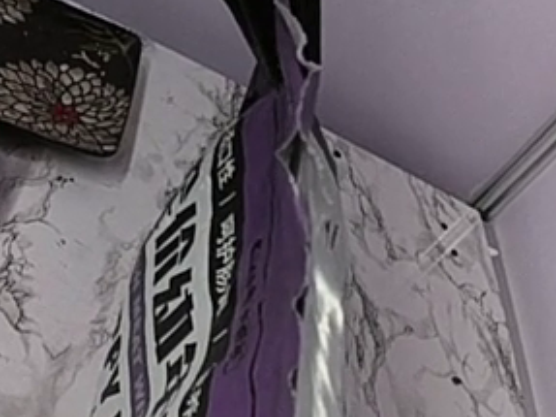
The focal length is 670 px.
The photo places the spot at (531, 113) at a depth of 31 in.
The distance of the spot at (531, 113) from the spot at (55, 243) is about 24 in.
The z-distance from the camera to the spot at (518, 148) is 33 in.
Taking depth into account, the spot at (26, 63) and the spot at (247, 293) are 19 in apart.
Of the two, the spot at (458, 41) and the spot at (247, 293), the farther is the spot at (458, 41).
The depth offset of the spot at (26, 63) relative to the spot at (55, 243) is 4 in.
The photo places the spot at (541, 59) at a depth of 29 in.
